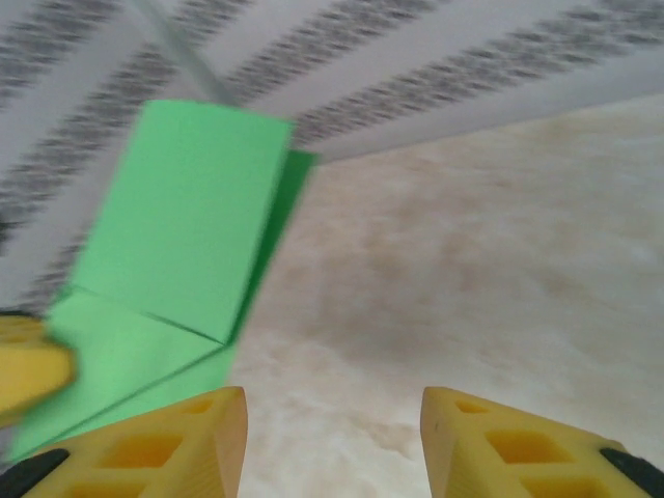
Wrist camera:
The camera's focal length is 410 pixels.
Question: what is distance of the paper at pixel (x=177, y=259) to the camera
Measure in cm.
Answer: ~18.3 cm

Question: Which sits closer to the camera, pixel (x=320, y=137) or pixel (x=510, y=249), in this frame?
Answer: pixel (x=510, y=249)

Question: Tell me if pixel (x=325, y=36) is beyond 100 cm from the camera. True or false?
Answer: false

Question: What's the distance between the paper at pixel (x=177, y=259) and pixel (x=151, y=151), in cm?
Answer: ~5.7 cm

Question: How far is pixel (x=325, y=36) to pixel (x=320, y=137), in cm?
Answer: ~22.9 cm

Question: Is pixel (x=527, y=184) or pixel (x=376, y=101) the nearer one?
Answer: pixel (x=527, y=184)

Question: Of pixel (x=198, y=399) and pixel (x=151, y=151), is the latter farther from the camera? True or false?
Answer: true

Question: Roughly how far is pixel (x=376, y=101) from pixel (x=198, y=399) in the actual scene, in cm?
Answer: ~66.2 cm

